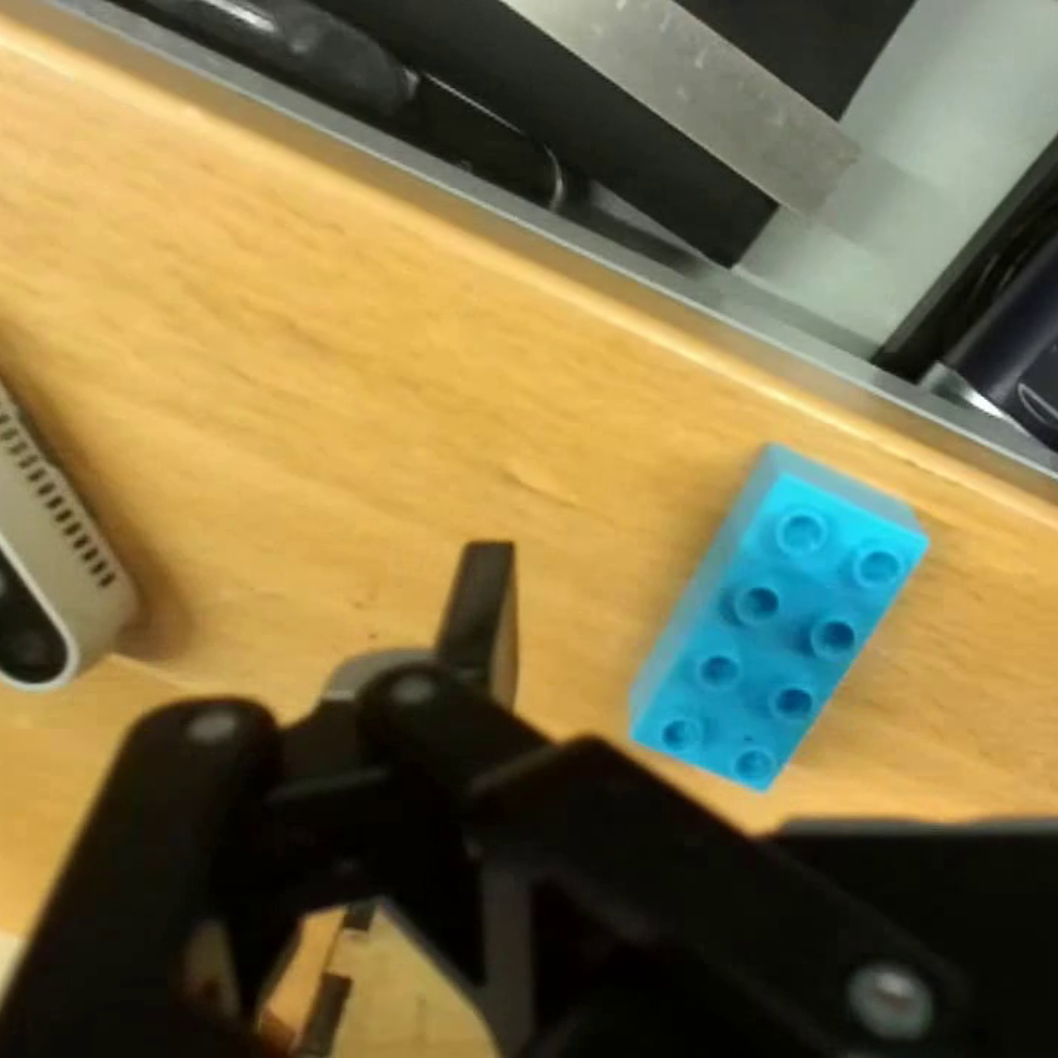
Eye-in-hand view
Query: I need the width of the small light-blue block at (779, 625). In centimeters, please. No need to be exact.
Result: ~4 cm
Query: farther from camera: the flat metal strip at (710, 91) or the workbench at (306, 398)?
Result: The flat metal strip
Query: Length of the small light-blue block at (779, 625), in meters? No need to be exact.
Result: ~0.07 m
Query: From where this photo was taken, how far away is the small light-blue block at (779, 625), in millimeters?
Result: ~225 mm
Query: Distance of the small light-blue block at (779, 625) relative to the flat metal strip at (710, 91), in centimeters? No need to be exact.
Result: ~17 cm
